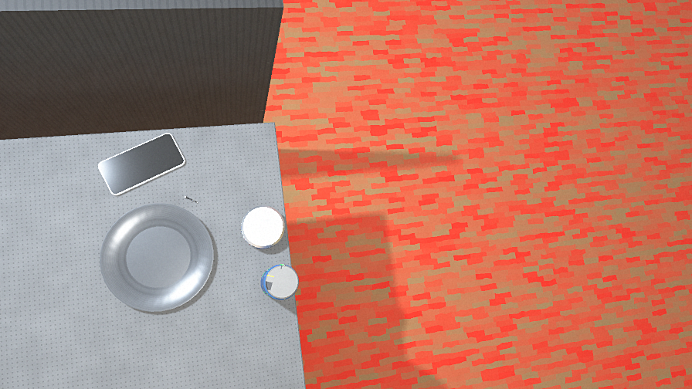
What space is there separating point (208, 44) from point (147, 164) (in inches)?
10.38

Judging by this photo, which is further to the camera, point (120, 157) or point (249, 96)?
point (249, 96)

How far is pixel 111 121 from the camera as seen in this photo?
131.8cm

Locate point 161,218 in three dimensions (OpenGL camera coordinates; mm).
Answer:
(-358, -47, -1003)

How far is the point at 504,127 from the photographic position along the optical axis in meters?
2.073

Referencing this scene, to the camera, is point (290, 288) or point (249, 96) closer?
point (290, 288)

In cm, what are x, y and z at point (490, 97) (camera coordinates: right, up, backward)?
(58.1, 39.1, -208.3)

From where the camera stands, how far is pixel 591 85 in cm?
219.8

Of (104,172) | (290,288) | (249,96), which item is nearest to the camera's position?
(290,288)

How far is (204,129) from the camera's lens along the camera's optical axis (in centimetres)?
106.0

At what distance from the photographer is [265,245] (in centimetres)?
101.0

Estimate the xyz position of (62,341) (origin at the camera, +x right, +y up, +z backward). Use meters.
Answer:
(-0.516, -0.268, -0.939)

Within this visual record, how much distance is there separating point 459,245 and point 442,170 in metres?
0.292

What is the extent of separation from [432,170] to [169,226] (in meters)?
1.189

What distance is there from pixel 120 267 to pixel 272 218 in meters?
0.297

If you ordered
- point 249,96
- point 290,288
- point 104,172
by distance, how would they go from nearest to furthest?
1. point 290,288
2. point 104,172
3. point 249,96

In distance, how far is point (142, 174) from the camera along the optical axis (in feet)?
3.317

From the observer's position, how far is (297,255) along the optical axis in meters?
1.812

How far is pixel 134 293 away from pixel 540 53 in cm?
187.7

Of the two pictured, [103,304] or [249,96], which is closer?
[103,304]

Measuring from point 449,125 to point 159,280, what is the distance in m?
1.359

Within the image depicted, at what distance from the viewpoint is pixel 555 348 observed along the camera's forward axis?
1.955m

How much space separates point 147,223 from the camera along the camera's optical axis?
0.997m
